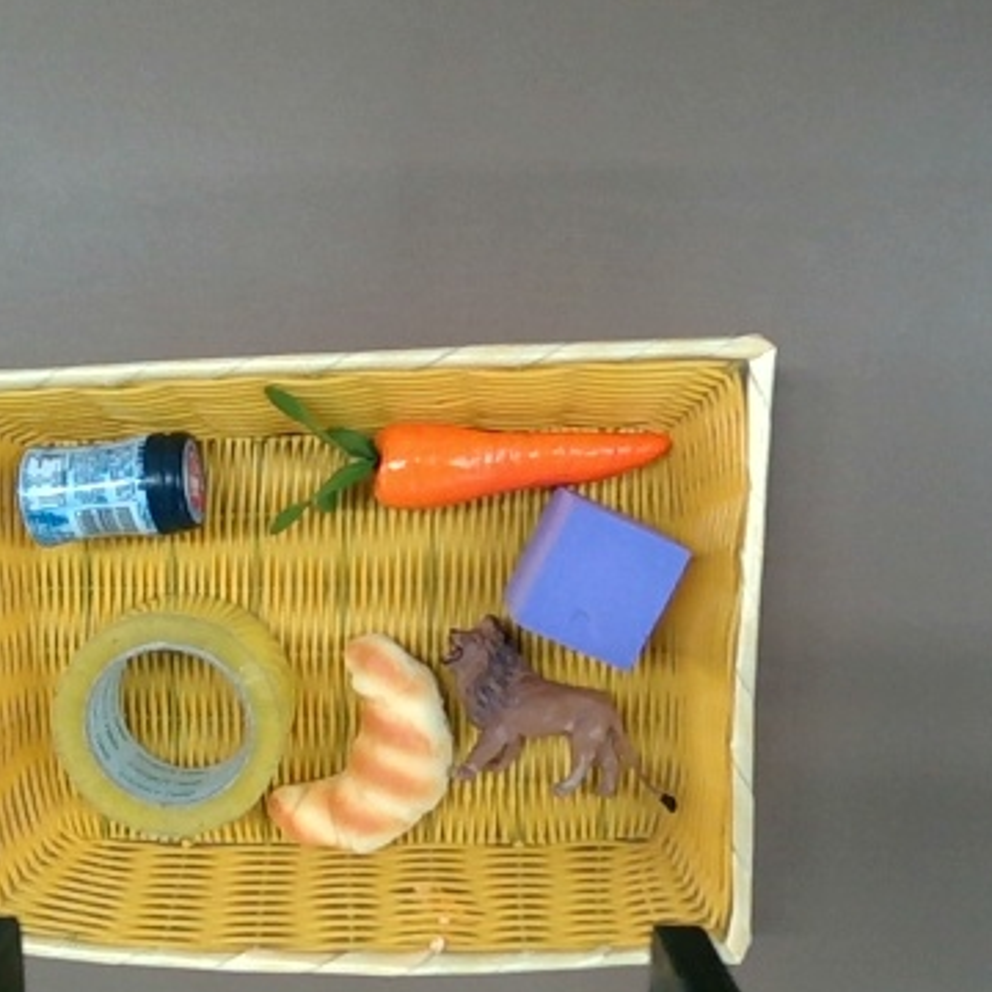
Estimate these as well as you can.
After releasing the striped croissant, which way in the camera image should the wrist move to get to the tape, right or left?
Left.
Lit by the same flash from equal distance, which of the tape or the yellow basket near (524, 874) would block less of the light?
The tape.
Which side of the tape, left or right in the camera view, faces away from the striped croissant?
Left.
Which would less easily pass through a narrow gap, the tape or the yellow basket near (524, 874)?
The yellow basket.
